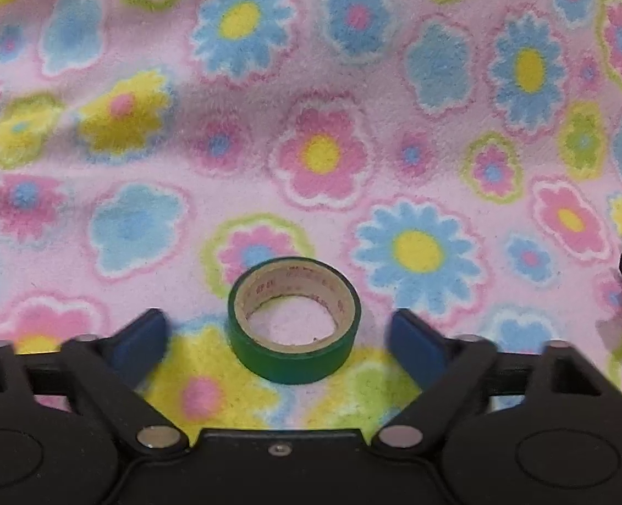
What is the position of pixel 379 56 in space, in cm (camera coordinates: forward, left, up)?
(21.5, -4.1, 11.2)

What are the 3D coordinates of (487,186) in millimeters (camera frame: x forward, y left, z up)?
(231, -108, 38)

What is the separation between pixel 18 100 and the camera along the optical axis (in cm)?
19.3

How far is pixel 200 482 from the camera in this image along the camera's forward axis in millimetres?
52

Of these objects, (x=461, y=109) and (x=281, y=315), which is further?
(x=461, y=109)

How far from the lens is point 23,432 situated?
2.05 inches

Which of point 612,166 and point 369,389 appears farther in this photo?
point 612,166

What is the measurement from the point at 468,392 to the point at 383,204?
0.492ft

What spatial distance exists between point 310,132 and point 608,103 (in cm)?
22.8

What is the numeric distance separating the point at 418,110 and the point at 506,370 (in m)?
0.180

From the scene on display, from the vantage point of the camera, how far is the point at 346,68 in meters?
0.216

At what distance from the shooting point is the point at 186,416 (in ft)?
0.396

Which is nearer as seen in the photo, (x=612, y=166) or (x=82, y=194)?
(x=82, y=194)

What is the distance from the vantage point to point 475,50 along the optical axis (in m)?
0.218

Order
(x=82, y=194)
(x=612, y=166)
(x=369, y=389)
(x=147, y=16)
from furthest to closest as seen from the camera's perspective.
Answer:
(x=612, y=166), (x=147, y=16), (x=82, y=194), (x=369, y=389)

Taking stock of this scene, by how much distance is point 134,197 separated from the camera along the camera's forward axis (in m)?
0.190

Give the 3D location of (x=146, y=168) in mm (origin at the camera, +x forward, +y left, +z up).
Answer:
(202, 88, 44)

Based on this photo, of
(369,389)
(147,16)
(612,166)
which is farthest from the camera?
(612,166)

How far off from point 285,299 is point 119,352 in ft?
0.247

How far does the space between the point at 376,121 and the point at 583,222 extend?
14.6 centimetres

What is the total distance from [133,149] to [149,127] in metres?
0.015

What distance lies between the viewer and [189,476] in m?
0.053

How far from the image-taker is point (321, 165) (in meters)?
0.225
